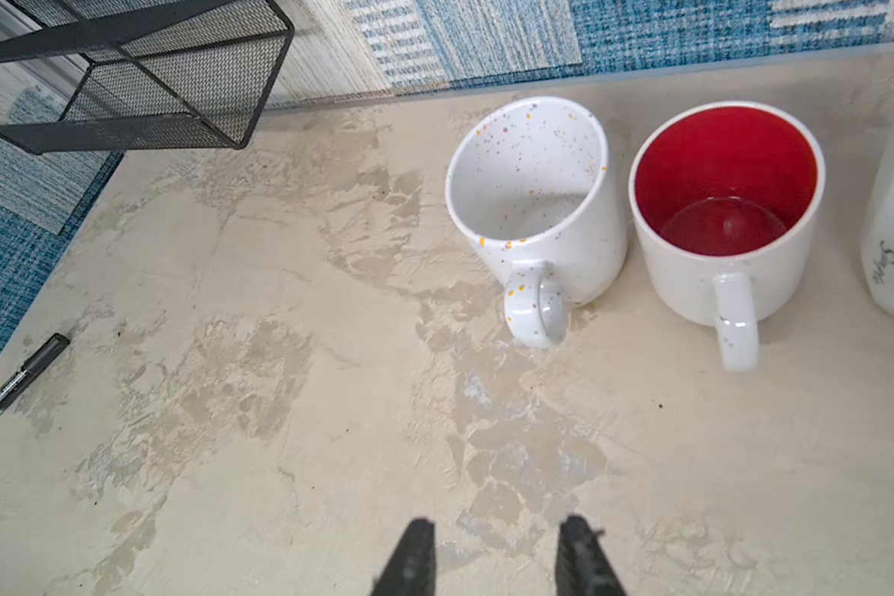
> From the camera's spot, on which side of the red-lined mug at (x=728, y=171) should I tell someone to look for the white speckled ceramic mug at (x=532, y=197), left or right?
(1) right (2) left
2
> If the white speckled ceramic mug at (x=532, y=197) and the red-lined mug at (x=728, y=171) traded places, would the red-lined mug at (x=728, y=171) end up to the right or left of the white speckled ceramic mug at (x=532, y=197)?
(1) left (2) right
1
